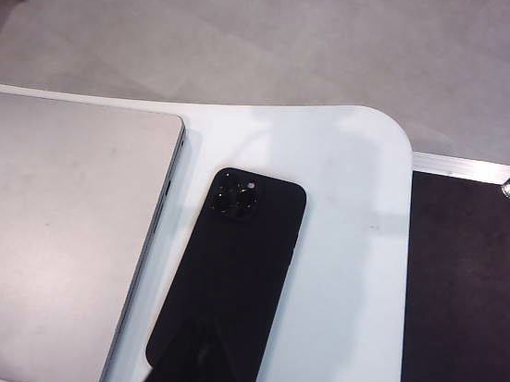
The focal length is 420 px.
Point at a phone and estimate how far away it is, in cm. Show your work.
Position in the image: (229, 280)
Endpoints: (180, 262), (281, 291)
Size in pixels = √((281 - 180)² + (291 - 262)²) = 105 px
Physical size ≈ 7.9 cm
Distance from the camera = focal length · physical size / size in pixels = 420 · 7.9 / 105 = 31.6 cm
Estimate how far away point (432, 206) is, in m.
0.520
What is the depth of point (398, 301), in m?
0.302
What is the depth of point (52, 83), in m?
1.327
